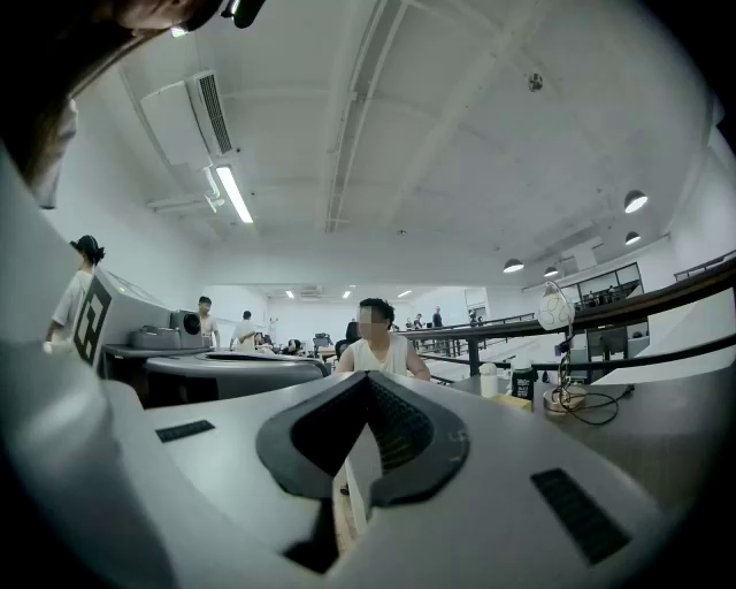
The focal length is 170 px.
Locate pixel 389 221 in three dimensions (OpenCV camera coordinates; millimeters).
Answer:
(439, -1510, 3665)

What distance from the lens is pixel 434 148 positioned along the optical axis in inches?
83.15

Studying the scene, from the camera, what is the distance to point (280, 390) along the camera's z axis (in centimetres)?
7.8

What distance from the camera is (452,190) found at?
9.361 feet

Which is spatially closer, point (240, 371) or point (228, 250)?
point (240, 371)

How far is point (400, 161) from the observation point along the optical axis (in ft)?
7.677

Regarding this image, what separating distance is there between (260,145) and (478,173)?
351.4 cm

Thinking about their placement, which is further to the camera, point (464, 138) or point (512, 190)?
point (512, 190)

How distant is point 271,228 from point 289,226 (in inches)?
16.39

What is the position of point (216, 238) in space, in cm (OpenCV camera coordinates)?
(-362.9, -122.6, 328.1)

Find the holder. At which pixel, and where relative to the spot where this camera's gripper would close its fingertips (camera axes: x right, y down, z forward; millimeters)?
(513, 400), offset (396, 246, 236)

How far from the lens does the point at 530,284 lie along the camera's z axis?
4.563 m

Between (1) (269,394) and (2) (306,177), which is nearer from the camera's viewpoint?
(1) (269,394)

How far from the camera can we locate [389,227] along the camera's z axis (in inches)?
152.14

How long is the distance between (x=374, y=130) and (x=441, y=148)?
1053mm

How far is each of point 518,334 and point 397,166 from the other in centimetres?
280.3

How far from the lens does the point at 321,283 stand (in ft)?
12.042

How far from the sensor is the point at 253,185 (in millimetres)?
2360
